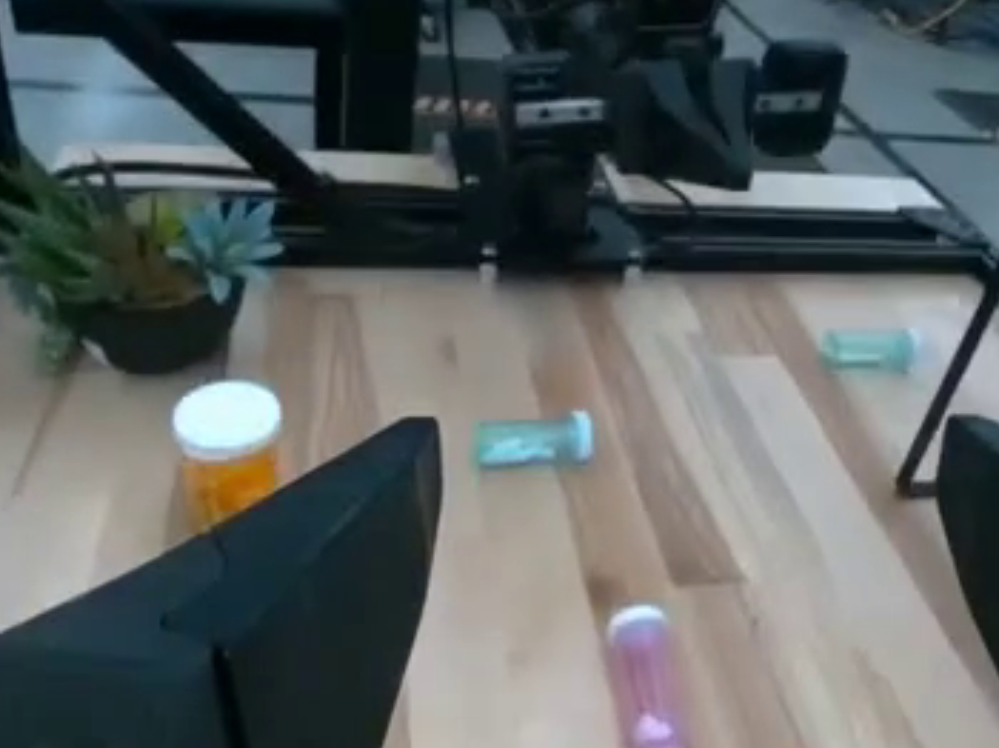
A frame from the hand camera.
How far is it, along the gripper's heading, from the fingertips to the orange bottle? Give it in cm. Approximately 27.2 centimetres
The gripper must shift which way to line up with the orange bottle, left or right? Left
